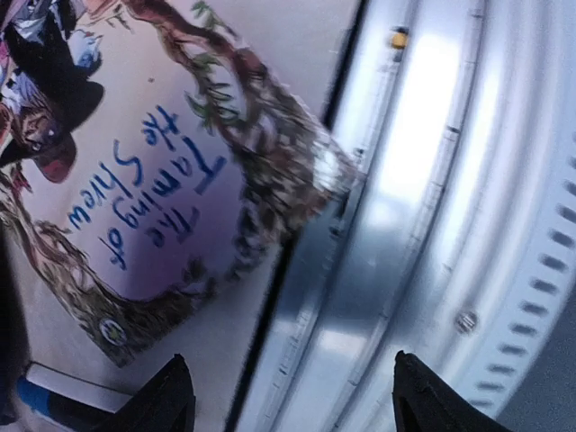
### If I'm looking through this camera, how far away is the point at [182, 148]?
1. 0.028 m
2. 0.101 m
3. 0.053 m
2. 0.101 m

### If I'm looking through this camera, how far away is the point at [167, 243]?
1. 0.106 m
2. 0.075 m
1. 0.106 m

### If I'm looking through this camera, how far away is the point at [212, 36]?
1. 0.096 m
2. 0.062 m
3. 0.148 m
1. 0.096 m

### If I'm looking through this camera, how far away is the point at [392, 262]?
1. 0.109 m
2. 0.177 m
1. 0.109 m

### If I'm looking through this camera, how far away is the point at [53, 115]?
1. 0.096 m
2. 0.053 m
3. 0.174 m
1. 0.096 m

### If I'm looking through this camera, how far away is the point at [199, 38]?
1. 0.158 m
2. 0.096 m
2. 0.096 m

